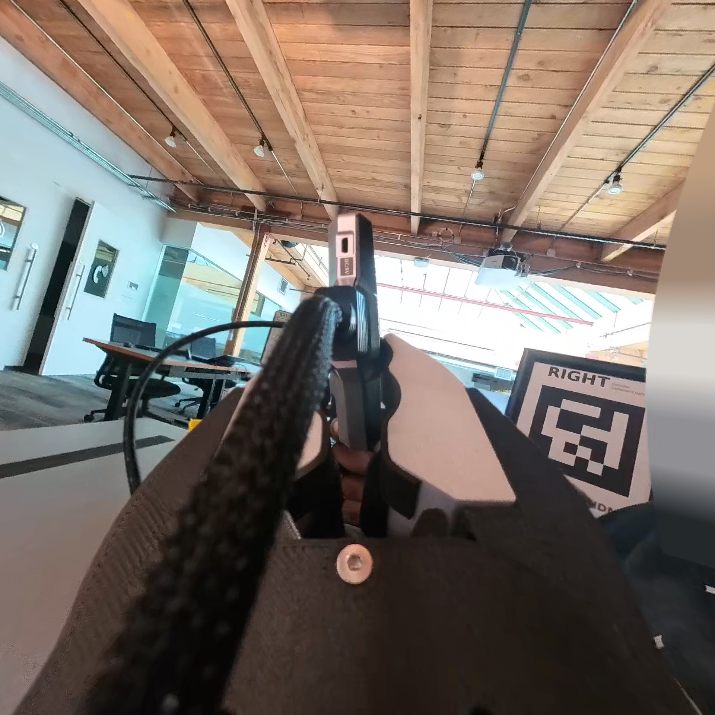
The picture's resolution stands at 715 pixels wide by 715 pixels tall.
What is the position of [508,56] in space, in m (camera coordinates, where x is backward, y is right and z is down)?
(-2.142, 1.079, -2.153)

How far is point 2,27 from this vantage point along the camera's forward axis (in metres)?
2.67

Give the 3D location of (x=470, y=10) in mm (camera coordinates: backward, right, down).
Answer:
(-1951, 737, -2256)

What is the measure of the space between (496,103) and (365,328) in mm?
3293

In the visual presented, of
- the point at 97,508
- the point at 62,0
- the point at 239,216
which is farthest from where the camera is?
the point at 239,216

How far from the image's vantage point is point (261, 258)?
196.62 inches

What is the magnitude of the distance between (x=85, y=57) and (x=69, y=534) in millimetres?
4941

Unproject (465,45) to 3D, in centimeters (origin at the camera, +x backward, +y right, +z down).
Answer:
(-214.6, 77.1, -223.1)

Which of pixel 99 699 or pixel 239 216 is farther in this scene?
pixel 239 216

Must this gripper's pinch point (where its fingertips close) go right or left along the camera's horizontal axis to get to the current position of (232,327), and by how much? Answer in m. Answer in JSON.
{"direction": "left", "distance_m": 0.128}

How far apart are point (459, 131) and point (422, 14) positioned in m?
1.19

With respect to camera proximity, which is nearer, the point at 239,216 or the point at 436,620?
the point at 436,620

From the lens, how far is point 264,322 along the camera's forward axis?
1.056 feet

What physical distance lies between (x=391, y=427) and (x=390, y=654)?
0.04 meters

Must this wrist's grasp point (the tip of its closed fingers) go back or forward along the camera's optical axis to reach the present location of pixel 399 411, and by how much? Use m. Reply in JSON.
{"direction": "back", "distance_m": 0.059}

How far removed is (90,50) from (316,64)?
239.7cm

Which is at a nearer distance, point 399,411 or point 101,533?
point 399,411

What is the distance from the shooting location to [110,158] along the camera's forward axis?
419.2 centimetres

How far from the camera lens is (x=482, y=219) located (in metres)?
4.08

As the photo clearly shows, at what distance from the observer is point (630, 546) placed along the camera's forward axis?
10.27 inches

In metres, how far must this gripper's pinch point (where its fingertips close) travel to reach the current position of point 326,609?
0.11

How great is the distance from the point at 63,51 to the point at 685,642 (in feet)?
17.77

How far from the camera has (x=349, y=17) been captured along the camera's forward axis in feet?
7.09

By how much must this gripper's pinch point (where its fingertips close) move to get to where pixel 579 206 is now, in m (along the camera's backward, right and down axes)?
(-3.265, 2.520, -1.710)

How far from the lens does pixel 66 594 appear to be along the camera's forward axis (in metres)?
0.27

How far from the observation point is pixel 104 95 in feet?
11.44

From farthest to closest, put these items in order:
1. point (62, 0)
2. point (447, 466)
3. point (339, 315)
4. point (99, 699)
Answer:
point (62, 0) → point (339, 315) → point (447, 466) → point (99, 699)
